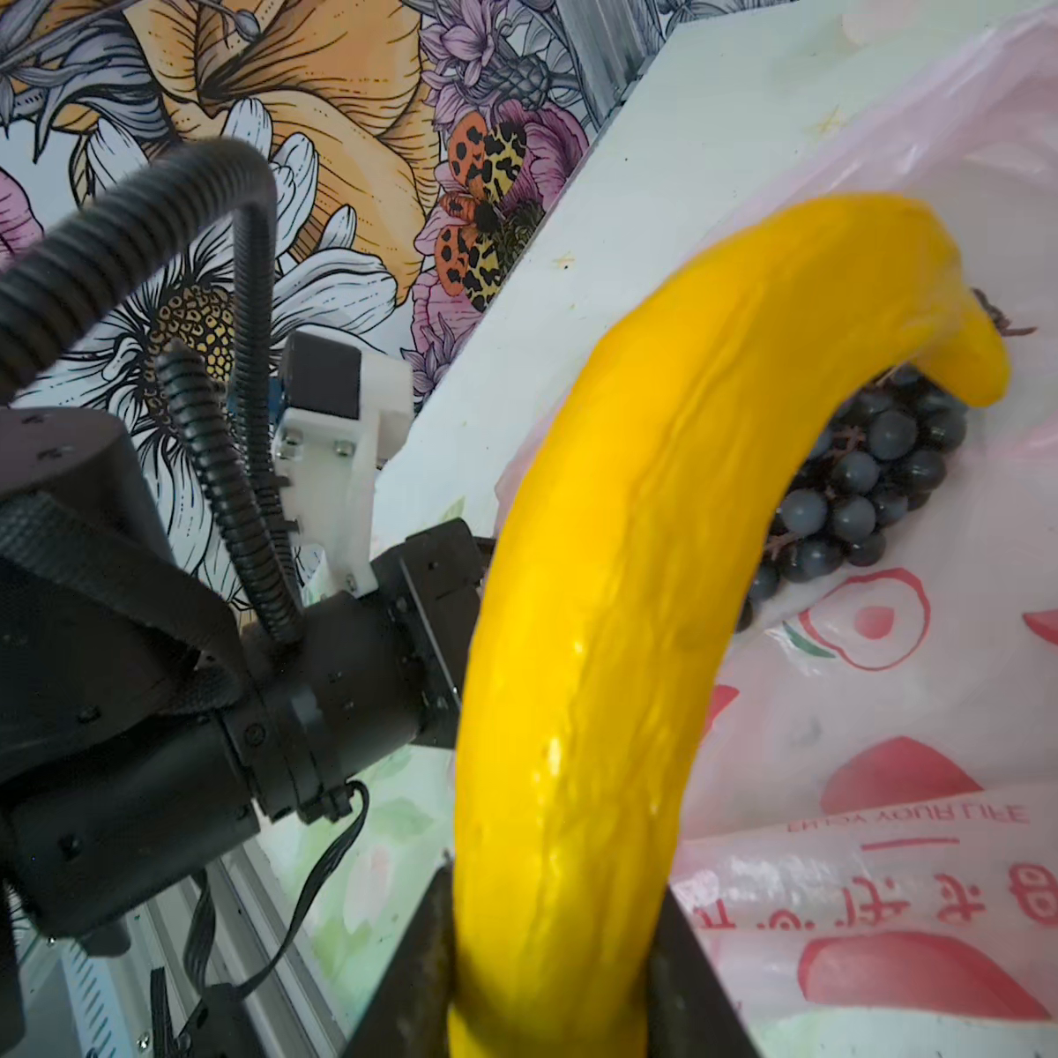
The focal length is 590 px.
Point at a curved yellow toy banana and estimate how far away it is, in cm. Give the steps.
Position in the image: (831, 295)
Edges: (452, 1009), (892, 196)
Span in the image = √((892 − 452)² + (1009 − 196)²) = 924 px
Real span ≈ 11.5 cm
Distance = focal length × real span ÷ span in the image = 590 × 11.5 ÷ 924 = 7.3 cm
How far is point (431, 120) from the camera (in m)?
0.474
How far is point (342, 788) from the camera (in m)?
0.194
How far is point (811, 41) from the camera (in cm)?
42.5
